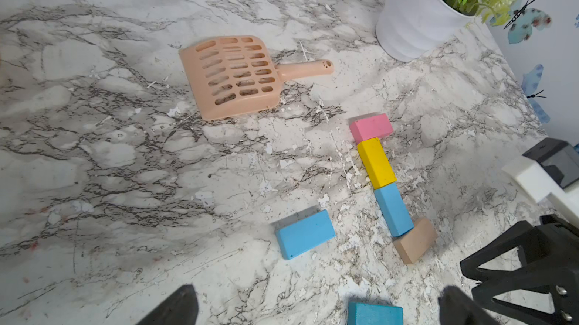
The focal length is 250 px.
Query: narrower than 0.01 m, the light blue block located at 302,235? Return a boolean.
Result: false
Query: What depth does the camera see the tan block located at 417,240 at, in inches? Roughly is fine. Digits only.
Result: 12
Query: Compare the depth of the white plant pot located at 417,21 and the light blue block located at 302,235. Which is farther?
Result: white plant pot
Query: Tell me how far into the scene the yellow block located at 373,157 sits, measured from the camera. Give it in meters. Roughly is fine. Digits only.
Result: 0.32
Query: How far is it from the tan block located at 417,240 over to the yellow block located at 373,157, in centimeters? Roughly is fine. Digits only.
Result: 11
